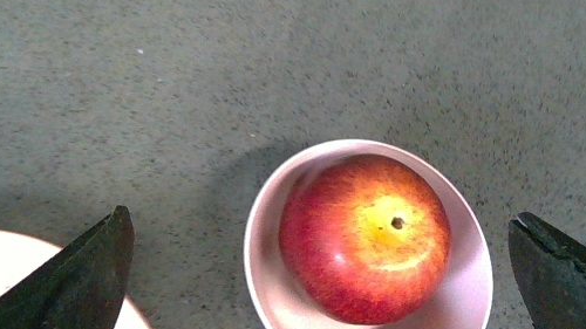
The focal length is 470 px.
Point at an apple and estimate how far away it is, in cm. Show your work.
Location: (363, 226)
Edges: (314, 171), (421, 305)
Apparent span = √((421 − 314)² + (305 − 171)²) = 171 px
Actual span ≈ 7.3 cm
Distance from the camera = focal length × actual span ÷ apparent span = 470 × 7.3 ÷ 171 = 20.1 cm
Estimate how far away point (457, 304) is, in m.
0.22
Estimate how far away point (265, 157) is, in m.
0.29
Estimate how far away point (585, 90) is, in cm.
35.1
